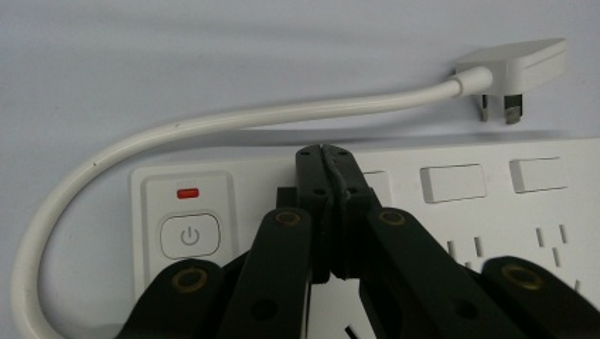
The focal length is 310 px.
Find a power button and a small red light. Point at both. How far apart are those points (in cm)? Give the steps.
Power button: at (190, 236), depth ≈ 9.8 cm
Small red light: at (186, 194), depth ≈ 10.0 cm
Difference in the image plane ≈ 1.4 cm
Depth difference = 10.0 − 9.8 = 0.2 cm
Total distance = √(difference in the image plane² + depth difference²) = √(1.4² + 0.2²) = 1.4 cm
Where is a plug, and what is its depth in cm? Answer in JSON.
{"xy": [524, 64], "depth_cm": 12.8}
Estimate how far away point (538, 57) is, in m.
0.13
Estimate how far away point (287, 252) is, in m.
0.06
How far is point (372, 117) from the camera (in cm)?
14.9
